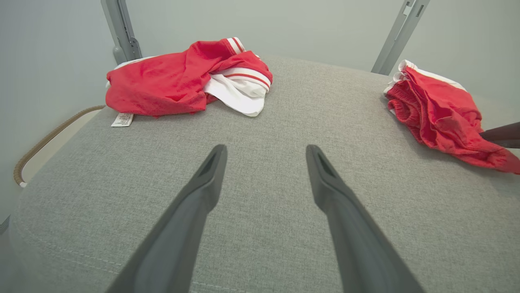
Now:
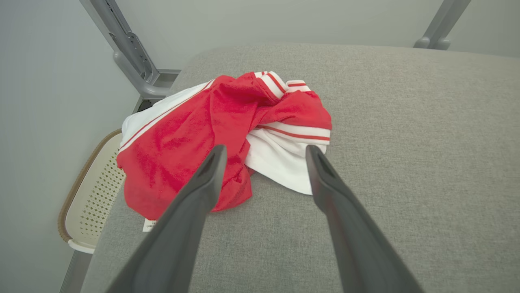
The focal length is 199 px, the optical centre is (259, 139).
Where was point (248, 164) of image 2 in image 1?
[206, 89]
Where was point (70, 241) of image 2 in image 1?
[21, 183]
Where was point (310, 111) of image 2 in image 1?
[256, 62]
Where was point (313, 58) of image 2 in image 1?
[272, 58]
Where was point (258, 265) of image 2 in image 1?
[198, 149]
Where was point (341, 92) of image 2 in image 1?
[287, 74]
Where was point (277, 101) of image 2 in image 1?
[235, 54]
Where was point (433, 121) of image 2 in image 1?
[347, 95]
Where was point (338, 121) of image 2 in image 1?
[280, 86]
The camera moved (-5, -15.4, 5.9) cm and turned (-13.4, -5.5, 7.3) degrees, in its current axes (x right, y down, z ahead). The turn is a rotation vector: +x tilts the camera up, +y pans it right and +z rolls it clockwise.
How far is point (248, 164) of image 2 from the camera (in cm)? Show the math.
Same point in image 1: (206, 89)
Lens distortion: small
Without the rotation = (206, 89) rotated by (13.4, 5.5, -7.3) degrees = (213, 44)
Parallax in y = 44 - 164 = -120 px
Pixels from centre = 44 - 139 = -95 px
Depth = (focal length * move down - pixels from centre * move ahead) / parallax = (199 * (-15.4) - (-95) * 5.9) / (-120) = (-3064.6 - (-560.5)) / (-120) = -2504.1 / (-120) = 20.9 cm
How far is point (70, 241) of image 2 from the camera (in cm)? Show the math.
Same point in image 1: (21, 183)
Lens distortion: too large to triangulate
Depth by eye ~ 38.3 cm
